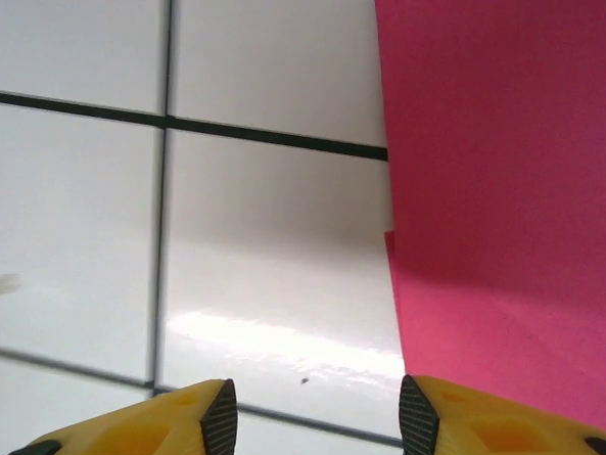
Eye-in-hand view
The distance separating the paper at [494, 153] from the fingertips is 85 mm.
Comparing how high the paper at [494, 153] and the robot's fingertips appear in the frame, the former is higher.
